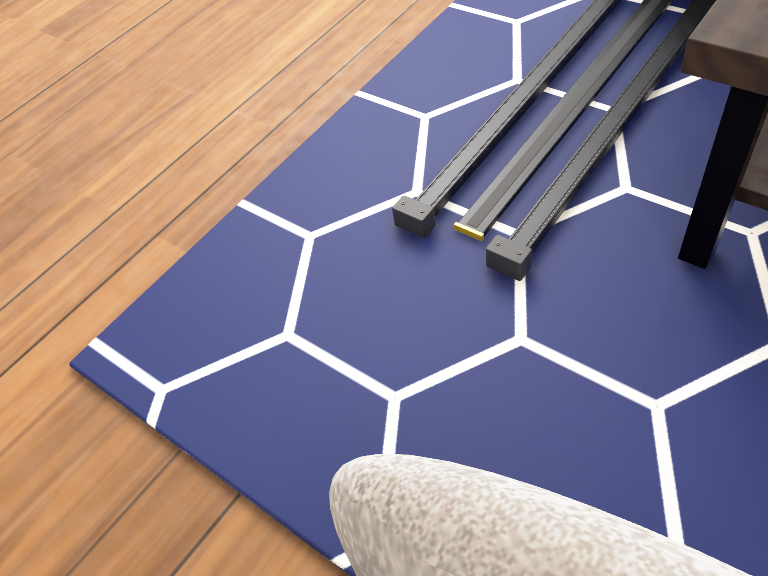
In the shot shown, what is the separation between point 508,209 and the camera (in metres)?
1.31

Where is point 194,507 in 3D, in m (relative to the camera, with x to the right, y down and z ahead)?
(-0.283, 0.328, 1.049)

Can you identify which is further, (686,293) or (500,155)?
(500,155)

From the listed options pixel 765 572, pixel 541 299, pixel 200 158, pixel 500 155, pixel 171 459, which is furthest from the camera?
pixel 200 158

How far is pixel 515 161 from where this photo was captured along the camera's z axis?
1.37 m

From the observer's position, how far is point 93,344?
1.24m

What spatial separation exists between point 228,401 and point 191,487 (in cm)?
14.4

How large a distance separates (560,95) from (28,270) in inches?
45.28

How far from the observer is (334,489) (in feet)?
1.76

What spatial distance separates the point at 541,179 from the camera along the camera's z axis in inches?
53.13

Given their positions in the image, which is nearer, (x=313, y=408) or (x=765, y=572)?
(x=765, y=572)

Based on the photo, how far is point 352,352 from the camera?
1.16 m

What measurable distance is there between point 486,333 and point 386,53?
0.85 meters

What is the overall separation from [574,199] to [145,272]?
827mm

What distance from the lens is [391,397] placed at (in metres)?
1.10

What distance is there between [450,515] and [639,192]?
1.02 metres

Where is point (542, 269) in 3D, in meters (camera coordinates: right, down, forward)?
(0.275, -0.032, 1.217)

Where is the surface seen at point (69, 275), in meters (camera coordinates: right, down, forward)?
(-0.616, -0.024, 1.376)

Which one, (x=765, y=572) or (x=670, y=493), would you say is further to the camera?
(x=670, y=493)

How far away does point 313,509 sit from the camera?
1.01m

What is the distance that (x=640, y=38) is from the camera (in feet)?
5.13

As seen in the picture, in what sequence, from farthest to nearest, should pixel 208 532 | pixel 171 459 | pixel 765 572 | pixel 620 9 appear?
pixel 620 9
pixel 171 459
pixel 208 532
pixel 765 572

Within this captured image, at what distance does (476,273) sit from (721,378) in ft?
1.38
